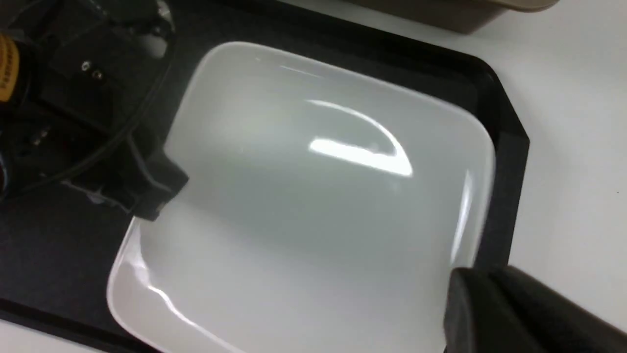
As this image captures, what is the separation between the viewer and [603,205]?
37.4 cm

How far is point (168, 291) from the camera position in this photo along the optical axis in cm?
32.5

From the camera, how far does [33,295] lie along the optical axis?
324 mm

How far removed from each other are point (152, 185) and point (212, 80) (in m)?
0.117

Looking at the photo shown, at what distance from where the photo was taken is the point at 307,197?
0.348 metres

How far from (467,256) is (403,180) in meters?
0.076

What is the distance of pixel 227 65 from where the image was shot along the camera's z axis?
359 mm

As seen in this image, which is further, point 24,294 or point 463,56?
point 463,56

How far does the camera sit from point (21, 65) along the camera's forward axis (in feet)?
0.660

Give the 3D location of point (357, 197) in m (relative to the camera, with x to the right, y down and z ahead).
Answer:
(0.028, 0.010, 0.351)

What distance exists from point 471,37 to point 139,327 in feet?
1.189

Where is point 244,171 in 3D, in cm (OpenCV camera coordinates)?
(-6.1, -1.0, 34.9)

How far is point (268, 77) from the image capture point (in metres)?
0.363

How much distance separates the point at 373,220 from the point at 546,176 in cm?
15.7

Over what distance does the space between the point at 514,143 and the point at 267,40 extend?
226 millimetres

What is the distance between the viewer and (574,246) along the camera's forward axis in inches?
14.39

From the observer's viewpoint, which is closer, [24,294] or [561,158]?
[24,294]

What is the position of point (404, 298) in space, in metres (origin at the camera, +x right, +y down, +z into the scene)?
(0.062, 0.086, 0.336)

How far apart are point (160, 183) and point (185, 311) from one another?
0.100 m

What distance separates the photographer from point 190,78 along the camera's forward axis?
36.5 cm
